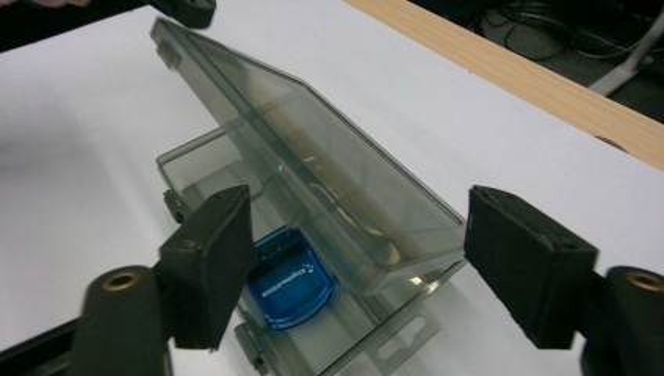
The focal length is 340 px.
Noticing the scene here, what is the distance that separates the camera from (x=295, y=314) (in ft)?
0.669

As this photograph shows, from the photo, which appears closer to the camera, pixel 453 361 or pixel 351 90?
pixel 453 361

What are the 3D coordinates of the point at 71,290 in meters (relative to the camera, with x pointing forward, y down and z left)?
(0.240, 0.073, 0.185)

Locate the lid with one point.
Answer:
(313,180)

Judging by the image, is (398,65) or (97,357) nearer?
(97,357)

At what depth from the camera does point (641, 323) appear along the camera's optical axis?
0.053 metres

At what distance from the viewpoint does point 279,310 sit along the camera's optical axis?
0.205 m

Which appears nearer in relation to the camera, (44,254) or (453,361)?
(453,361)

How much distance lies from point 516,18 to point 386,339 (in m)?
1.905

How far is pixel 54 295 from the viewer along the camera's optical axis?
23.8 cm

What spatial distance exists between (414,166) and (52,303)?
29.0 cm

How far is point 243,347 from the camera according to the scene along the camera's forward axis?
0.633ft

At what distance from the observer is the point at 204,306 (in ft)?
0.221

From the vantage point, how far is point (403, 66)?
15.03 inches

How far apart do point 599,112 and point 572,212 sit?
169 millimetres

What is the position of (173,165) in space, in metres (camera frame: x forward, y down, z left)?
(0.264, -0.017, 0.123)

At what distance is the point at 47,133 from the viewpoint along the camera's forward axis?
337 millimetres

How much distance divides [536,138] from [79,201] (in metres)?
0.405
